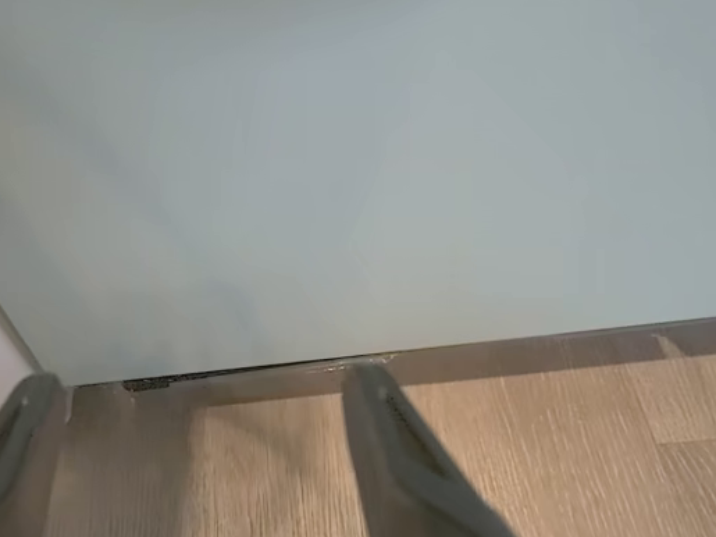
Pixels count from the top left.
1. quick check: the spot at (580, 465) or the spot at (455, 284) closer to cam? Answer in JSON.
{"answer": "spot at (455, 284)"}
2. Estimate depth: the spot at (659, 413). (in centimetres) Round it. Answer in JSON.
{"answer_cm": 50}
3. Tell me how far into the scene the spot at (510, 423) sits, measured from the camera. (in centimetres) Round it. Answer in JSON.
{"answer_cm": 49}
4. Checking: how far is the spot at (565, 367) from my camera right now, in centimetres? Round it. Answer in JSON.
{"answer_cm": 51}
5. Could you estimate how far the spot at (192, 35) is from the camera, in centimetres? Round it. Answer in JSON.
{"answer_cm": 22}
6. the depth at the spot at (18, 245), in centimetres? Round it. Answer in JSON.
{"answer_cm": 29}
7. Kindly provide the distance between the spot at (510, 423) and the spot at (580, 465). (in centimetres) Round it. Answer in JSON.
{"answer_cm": 5}
